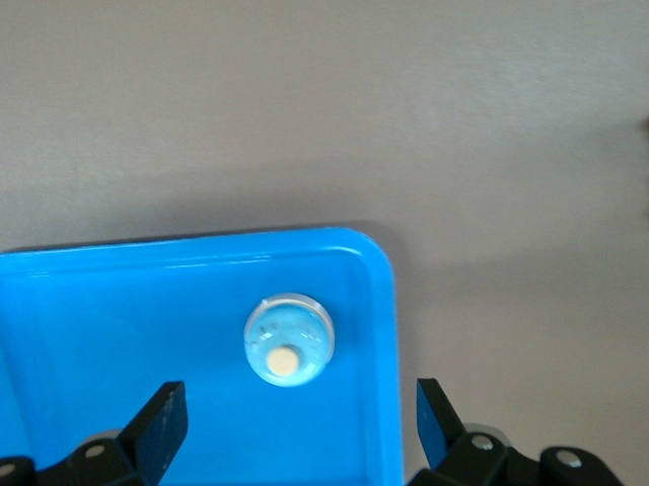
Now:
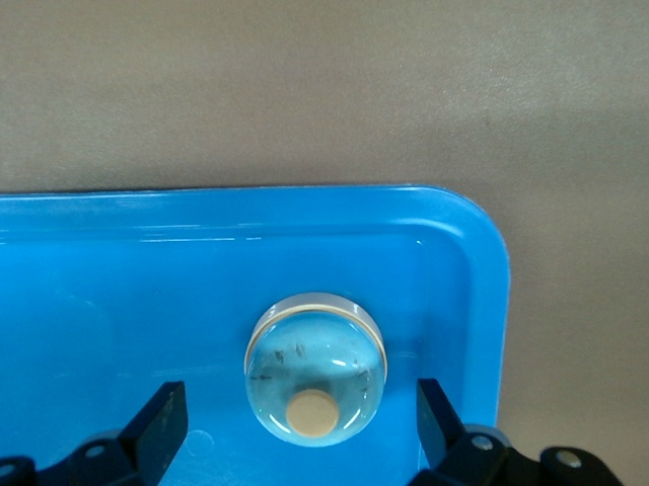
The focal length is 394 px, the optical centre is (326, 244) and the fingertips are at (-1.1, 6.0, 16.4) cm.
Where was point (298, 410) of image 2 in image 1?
[275, 360]
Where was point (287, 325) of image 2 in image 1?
[268, 312]
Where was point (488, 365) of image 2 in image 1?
[387, 333]
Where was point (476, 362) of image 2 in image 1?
[379, 332]
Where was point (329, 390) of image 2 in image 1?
[292, 347]
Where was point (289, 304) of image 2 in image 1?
[270, 300]
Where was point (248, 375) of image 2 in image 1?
[246, 341]
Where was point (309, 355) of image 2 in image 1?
[280, 328]
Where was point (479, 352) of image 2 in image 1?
[380, 326]
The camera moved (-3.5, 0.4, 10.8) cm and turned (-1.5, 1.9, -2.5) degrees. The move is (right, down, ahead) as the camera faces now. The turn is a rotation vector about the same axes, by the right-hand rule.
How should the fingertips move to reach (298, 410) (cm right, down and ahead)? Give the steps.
In image 1: (275, 360)
Lens distortion: small
Without the rotation = (275, 360) rotated by (1.5, -1.9, 2.5) degrees = (257, 347)
Parallax in y = 347 − 410 = -63 px
Pixels from centre = 347 − 244 = 103 px
Depth = (focal length × move down − pixels from centre × move ahead) ÷ parallax = (394 × 0.4 − 103 × 10.8) ÷ (-63) = (157.6 − 1112.4) ÷ (-63) = -954.8 ÷ (-63) = 15.2 cm
Right of the camera = (x − centre x) × depth ÷ focal length = (298 − 326) × 15.2 ÷ 394 = -1.1 cm
Down from the camera = (y − centre y) × depth ÷ focal length = (410 − 244) × 15.2 ÷ 394 = 6.4 cm
From the fingertips = (right, down, depth) − fingertips = (-1.1, 6.4, 15.2) − (-1.1, 6.0, 16.4) = (0.0, 0.4, -1.2) cm
Between the fingers? yes
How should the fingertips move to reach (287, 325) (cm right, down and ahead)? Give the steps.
In image 1: (268, 312)
Lens distortion: small
Without the rotation = (268, 312) rotated by (1.5, -1.9, 2.5) degrees = (252, 299)
Parallax in x = 252 − 287 = -35 px
Pixels from centre = 252 − 326 = -74 px
Depth = (focal length × move right − pixels from centre × move ahead) ÷ parallax = (394 × (-3.5) − (-74) × 10.8) ÷ (-35) = (-1379 − (-799.2)) ÷ (-35) = -579.8 ÷ (-35) = 16.6 cm
Right of the camera = (x − centre x) × depth ÷ focal length = (287 − 326) × 16.6 ÷ 394 = -1.6 cm
Down from the camera = (y − centre y) × depth ÷ focal length = (325 − 244) × 16.6 ÷ 394 = 3.4 cm
From the fingertips = (right, down, depth) − fingertips = (-1.6, 3.4, 16.6) − (-1.1, 6.0, 16.4) = (-0.5, -2.6, 0.2) cm
Between the fingers? no
